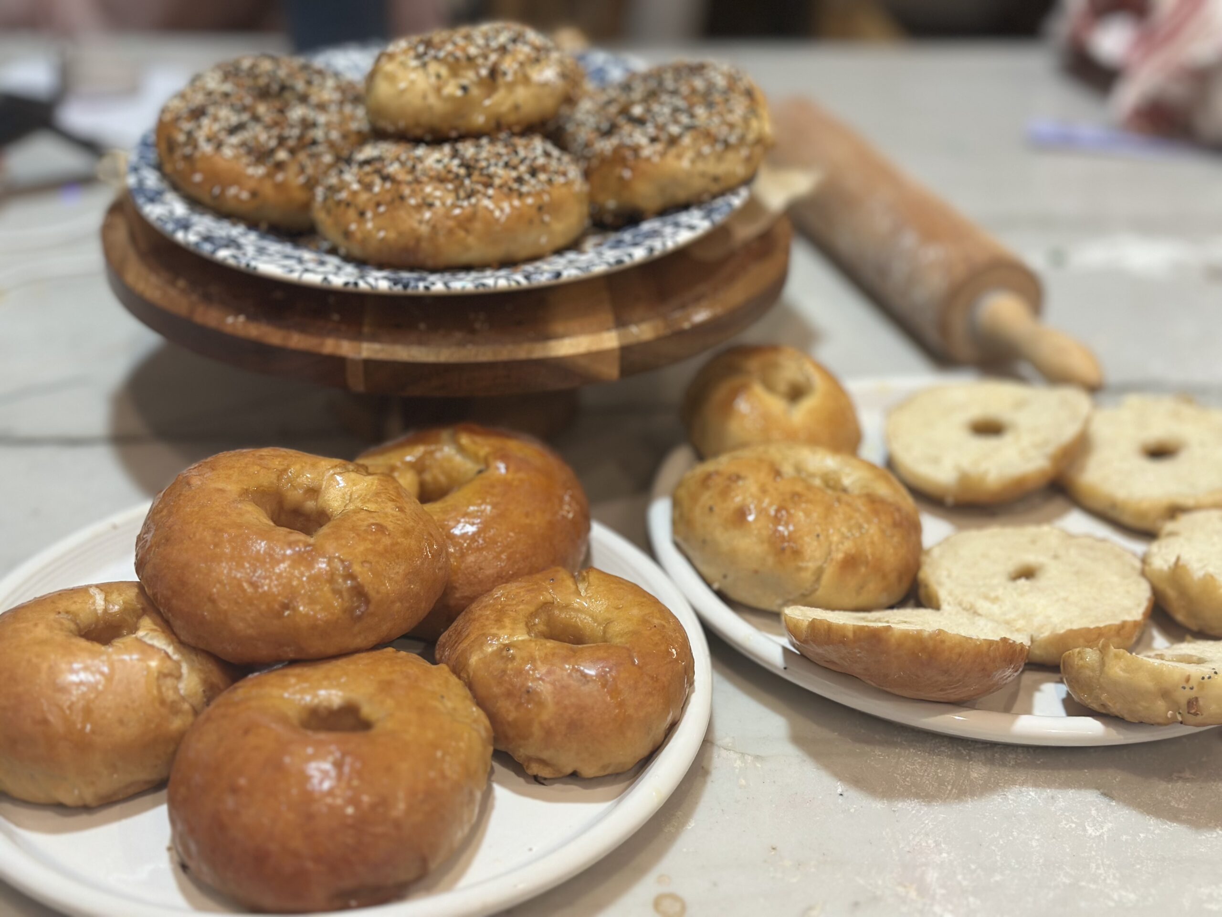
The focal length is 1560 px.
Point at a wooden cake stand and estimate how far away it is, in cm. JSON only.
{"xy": [448, 323], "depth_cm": 63.4}
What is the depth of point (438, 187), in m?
0.635
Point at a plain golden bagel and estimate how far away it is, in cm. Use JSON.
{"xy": [290, 557], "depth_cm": 51.4}
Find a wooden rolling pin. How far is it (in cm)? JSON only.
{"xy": [920, 253], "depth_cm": 83.0}
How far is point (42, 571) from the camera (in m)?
0.582
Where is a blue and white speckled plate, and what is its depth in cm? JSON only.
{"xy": [382, 280], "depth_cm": 61.4}
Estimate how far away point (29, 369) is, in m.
0.789
